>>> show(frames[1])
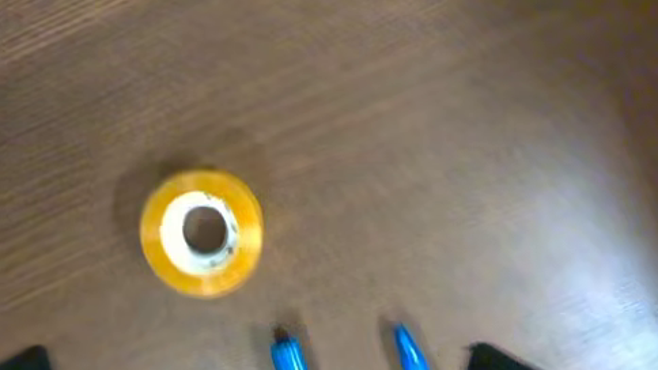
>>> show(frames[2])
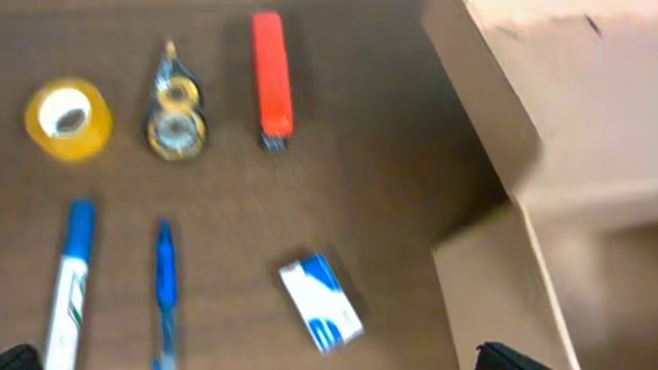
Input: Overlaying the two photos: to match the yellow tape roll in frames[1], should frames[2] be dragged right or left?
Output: right
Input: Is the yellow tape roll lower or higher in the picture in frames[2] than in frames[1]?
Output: higher
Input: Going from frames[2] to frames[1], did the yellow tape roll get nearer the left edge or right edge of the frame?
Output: right edge
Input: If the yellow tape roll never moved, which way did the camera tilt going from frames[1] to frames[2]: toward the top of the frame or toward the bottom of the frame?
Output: toward the bottom of the frame
